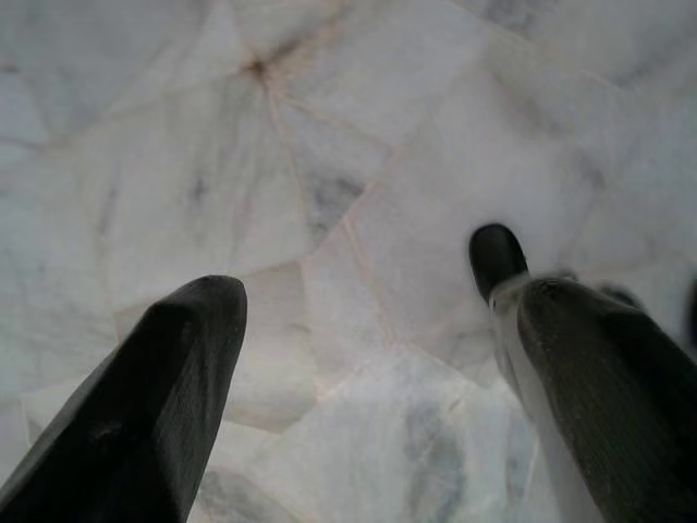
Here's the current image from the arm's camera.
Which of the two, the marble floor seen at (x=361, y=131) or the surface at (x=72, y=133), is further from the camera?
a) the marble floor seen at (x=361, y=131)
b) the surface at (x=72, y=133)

b

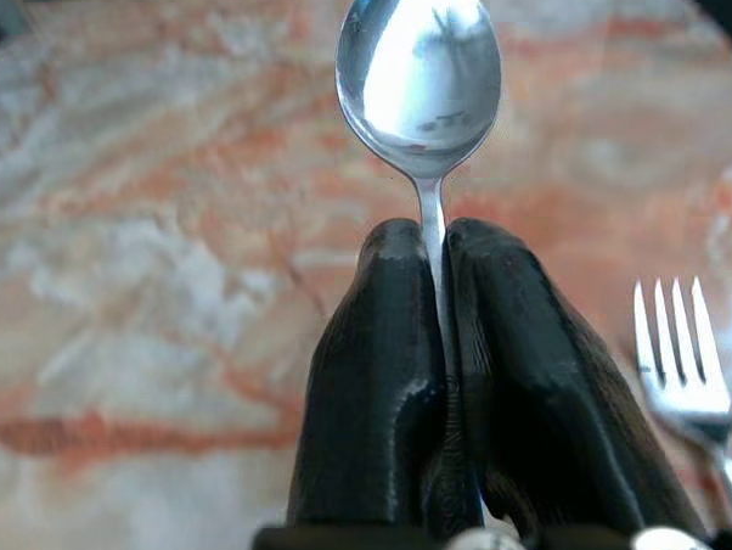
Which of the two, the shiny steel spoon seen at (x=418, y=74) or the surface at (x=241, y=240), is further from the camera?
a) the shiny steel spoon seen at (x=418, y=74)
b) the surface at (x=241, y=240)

b

